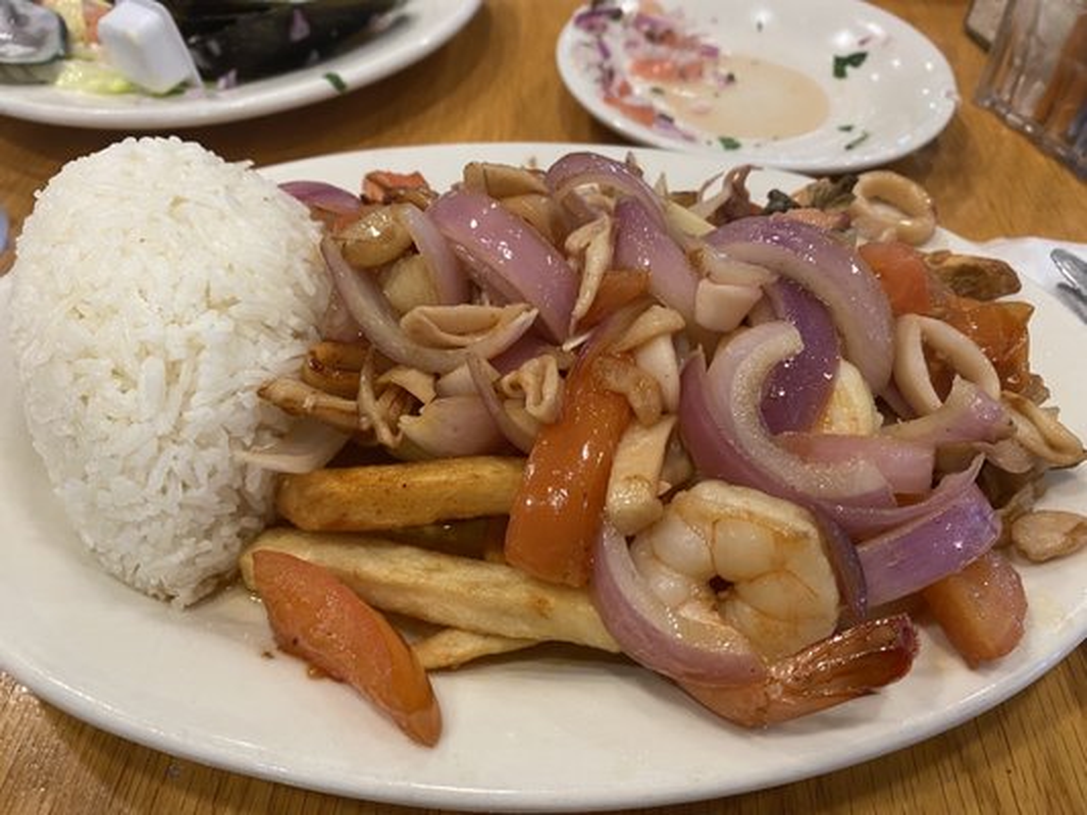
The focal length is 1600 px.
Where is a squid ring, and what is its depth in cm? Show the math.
Location: (947, 349)
Endpoints: (896, 345), (998, 382)
Size in the image = sqrt((998 - 896)^2 + (382 - 345)^2) = 109 px
Actual size: about 2.7 cm
Distance from the camera = focal length * actual size / size in the image = 1600 * 2.7 / 109 = 39.6 cm
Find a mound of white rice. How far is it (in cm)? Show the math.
Location: (162, 351)
Endpoints: (153, 595), (166, 139)
Size in the image = sqrt((166 - 153)^2 + (595 - 139)^2) = 456 px
Actual size: about 11.1 cm
Distance from the camera = focal length * actual size / size in the image = 1600 * 11.1 / 456 = 38.9 cm
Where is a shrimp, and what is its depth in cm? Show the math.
Location: (765, 606)
Endpoints: (667, 508), (859, 695)
Size in the image = sqrt((859 - 667)^2 + (695 - 508)^2) = 268 px
Actual size: about 5.9 cm
Distance from the camera = focal length * actual size / size in the image = 1600 * 5.9 / 268 = 35.2 cm
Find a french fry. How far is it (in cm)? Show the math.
Location: (443, 585)
Endpoints: (255, 540), (618, 646)
Size in the image = sqrt((618 - 255)^2 + (646 - 540)^2) = 378 px
Actual size: about 8.7 cm
Distance from the camera = focal length * actual size / size in the image = 1600 * 8.7 / 378 = 36.8 cm
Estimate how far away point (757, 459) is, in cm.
36.2
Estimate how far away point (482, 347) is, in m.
0.381
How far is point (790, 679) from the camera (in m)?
0.343
